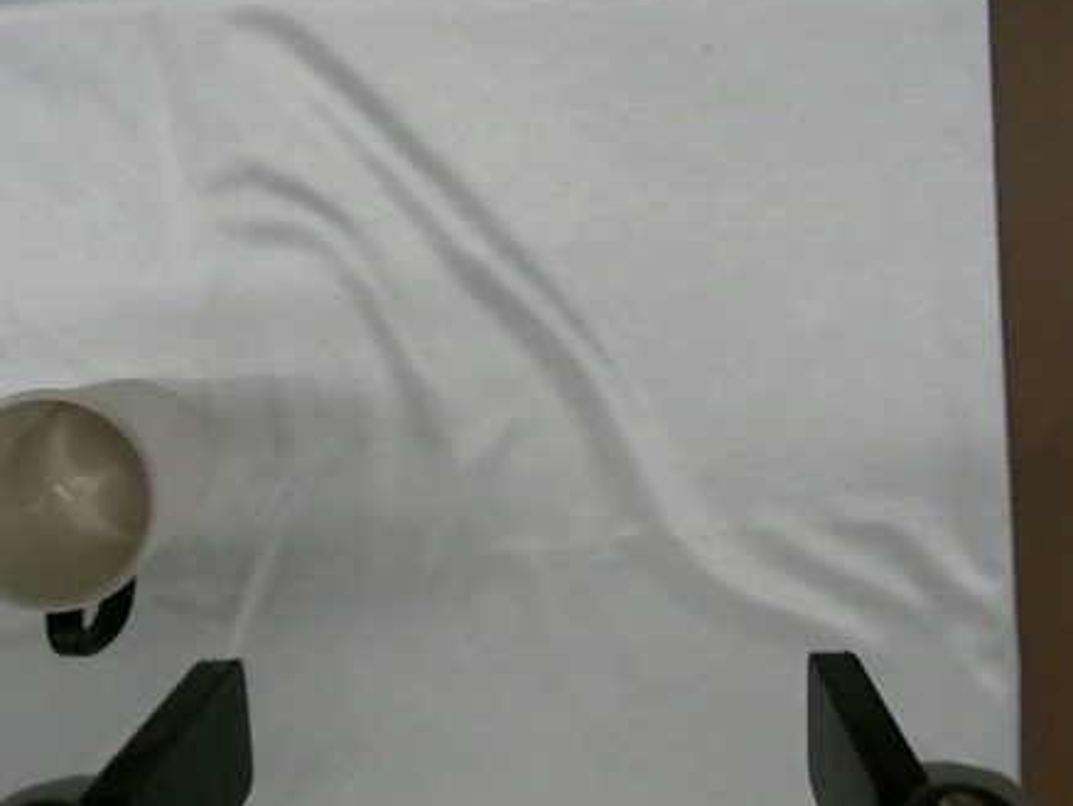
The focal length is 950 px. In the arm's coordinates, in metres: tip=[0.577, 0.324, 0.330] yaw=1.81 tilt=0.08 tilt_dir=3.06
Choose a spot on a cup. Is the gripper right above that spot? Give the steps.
Cup: pixel (62, 485)
Going straight down, the gripper lands at: (552, 416)
Error right in the image ~ -0.251 m
Error up in the image ~ -0.029 m
Image right, in the arm's axes = (cos(yaw), sin(yaw)) = (cos(1.81), sin(1.81)) = (-0.237, 0.972)
Image up, in the arm's axes = (-sin(yaw), cos(yaw)) = (-0.972, -0.237)
Move = error right * image right + error up * image up = -0.251 * (-0.237, 0.972) + (-0.029) * (-0.972, -0.237) = (0.088, -0.237) m
Target = tip + move = (0.577, 0.324) + (0.088, -0.237) = (0.665, 0.087) m
Distance to move = sqrt(0.088**2 + (-0.237)**2) = 0.253 m
Lined up (within 0.02 m)? 0.253 >= 0.02, so no
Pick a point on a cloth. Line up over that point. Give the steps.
Cloth: pixel (553, 239)
Going straight down, the gripper lands at: (552, 416)
Error right in the image ~ 0.002 m
Error up in the image ~ 0.091 m
Image right, in the arm's axes = (cos(yaw), sin(yaw)) = (cos(1.81), sin(1.81)) = (-0.237, 0.972)
Image up, in the arm's axes = (-sin(yaw), cos(yaw)) = (-0.972, -0.237)
Move = error right * image right + error up * image up = 0.002 * (-0.237, 0.972) + 0.091 * (-0.972, -0.237) = (-0.089, -0.020) m
Target = tip + move = (0.577, 0.324) + (-0.089, -0.020) = (0.488, 0.304) m
Distance to move = sqrt((-0.089)**2 + (-0.020)**2) = 0.091 m
Lined up before the move (within 0.02 m)? 0.091 >= 0.02, so no
